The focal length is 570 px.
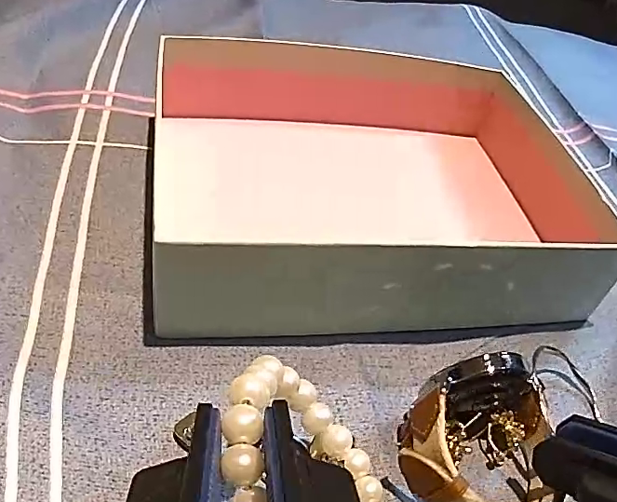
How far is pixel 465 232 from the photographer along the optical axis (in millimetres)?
278

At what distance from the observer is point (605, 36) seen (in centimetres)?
224.9

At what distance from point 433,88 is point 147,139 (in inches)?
6.37

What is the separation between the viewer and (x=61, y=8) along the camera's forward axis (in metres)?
0.330

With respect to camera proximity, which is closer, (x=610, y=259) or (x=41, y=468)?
(x=41, y=468)

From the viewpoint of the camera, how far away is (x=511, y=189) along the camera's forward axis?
0.312m

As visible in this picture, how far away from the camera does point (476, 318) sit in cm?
22.4

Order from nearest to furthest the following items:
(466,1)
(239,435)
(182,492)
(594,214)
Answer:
(182,492), (239,435), (594,214), (466,1)

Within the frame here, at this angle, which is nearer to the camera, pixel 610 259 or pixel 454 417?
pixel 454 417

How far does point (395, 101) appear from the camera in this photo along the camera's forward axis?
0.317 m

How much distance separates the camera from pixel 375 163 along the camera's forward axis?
11.92 inches

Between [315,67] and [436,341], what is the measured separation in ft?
0.516

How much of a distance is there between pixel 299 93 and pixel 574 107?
0.762 ft

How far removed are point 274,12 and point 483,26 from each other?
203 millimetres

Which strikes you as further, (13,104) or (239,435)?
(13,104)

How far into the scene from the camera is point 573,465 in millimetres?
154

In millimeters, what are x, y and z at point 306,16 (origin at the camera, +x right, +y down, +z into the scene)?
(2, -178, 411)

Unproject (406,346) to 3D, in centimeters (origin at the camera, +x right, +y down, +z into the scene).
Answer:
(3.8, 3.7, 21.7)

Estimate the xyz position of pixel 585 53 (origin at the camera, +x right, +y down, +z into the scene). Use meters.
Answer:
(0.282, -0.197, 0.503)

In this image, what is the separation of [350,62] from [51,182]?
165mm

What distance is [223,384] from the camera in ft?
0.612

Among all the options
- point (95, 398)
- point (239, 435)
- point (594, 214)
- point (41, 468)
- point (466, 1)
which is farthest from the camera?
point (466, 1)

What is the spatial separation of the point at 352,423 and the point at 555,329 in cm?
11.2
